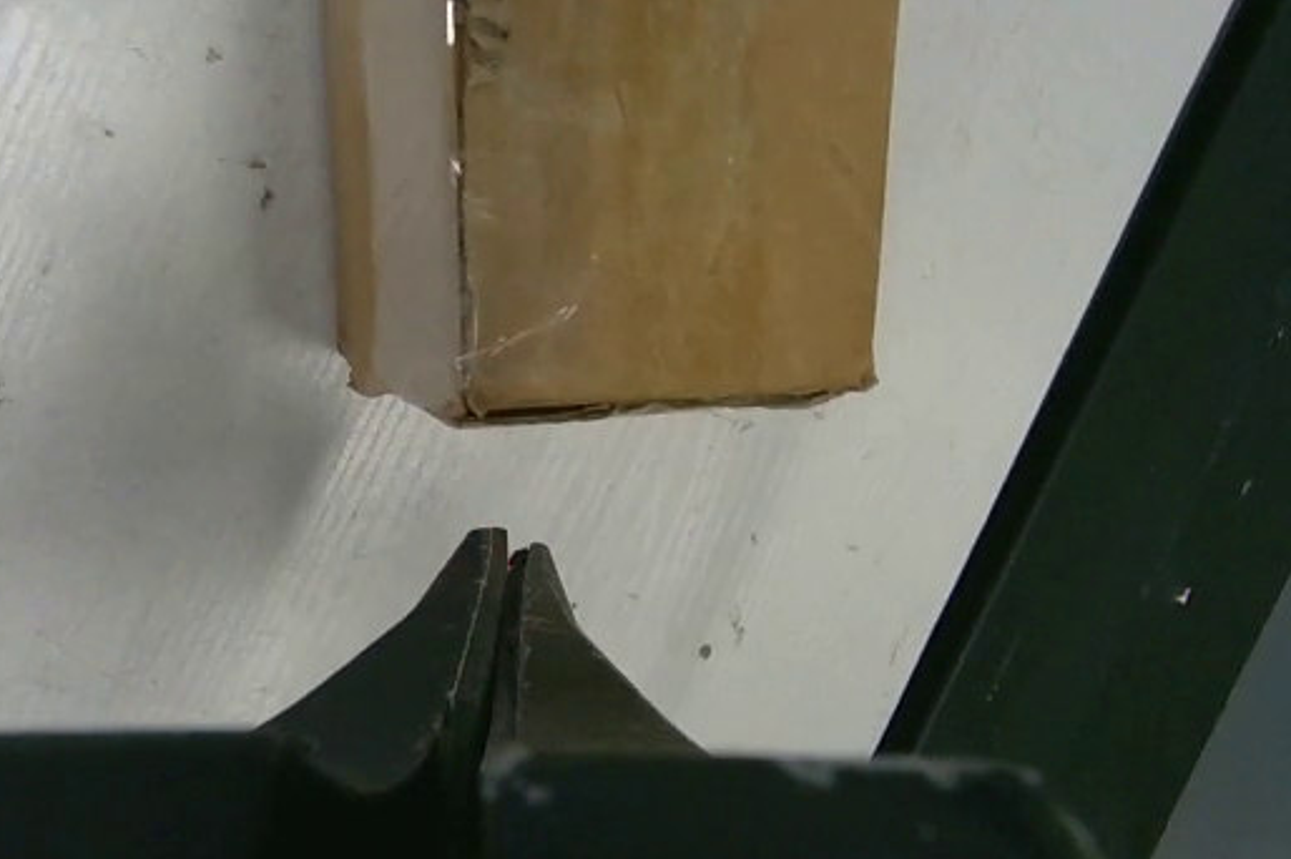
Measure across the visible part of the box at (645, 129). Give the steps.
Real size ≈ 9.5 cm
Endpoints: (332, 129), (885, 129)
Size in the image = 885 − 332 = 553 px
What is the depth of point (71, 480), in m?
0.183
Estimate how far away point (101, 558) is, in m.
0.188
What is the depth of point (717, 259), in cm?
14.5
